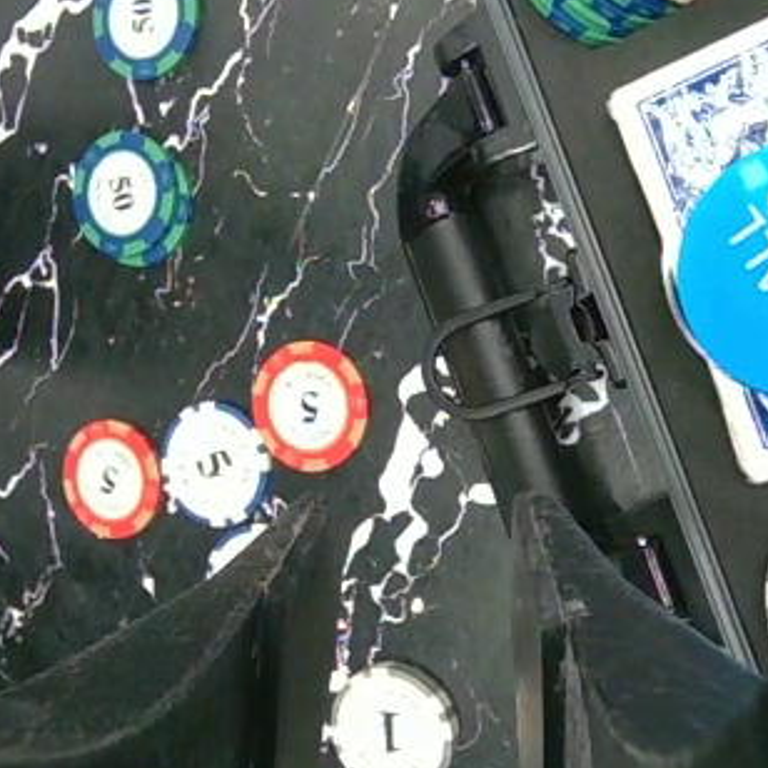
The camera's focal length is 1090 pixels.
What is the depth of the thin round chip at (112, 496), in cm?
36.6
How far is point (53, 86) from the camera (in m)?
0.361
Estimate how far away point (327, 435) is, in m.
0.328
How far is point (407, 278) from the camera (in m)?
0.318
